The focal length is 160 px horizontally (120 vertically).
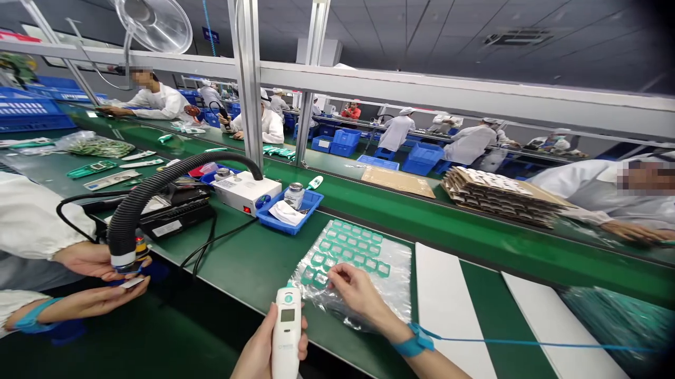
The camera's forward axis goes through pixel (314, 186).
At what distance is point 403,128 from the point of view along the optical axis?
3.070 meters

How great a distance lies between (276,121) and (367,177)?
94.2 centimetres

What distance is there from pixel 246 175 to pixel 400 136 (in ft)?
11.156

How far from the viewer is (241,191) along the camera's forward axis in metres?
0.476

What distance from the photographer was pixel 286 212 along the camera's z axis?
1.706 ft

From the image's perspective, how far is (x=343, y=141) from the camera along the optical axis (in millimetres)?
3130

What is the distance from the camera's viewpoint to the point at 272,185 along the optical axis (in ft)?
1.716

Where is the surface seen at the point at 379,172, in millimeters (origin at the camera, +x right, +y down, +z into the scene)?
(388, -115, 983)

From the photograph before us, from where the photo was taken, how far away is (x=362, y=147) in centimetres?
412.9

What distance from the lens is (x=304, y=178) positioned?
38.00 inches

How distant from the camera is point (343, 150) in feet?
10.908

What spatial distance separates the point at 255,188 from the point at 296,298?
1.171 feet

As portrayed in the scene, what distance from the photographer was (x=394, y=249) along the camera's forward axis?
44.2cm

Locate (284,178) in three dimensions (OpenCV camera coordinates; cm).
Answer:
(-21.0, -7.9, 112.4)

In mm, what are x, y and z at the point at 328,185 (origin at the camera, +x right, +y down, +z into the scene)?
(59, -9, 743)

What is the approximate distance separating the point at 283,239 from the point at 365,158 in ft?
5.497

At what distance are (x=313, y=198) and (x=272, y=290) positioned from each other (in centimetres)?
35.5
